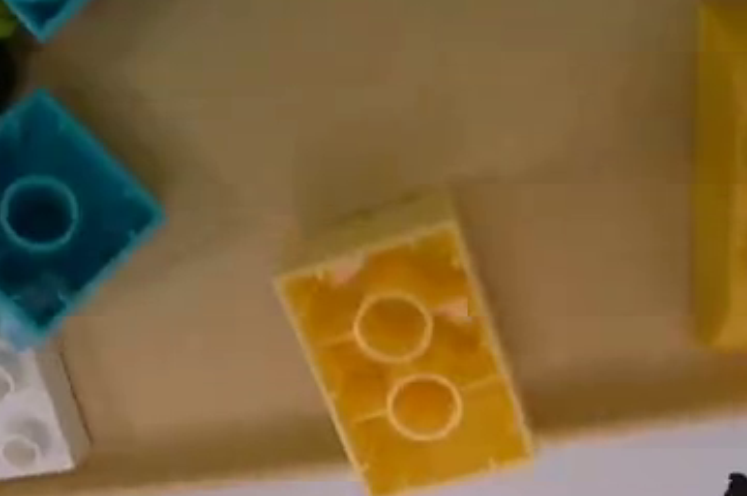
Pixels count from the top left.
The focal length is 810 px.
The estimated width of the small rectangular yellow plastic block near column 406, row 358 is 3.2 centimeters.
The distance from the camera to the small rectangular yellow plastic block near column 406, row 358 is 13.9 centimeters.
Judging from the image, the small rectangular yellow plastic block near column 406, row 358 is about 4.9 centimeters long.
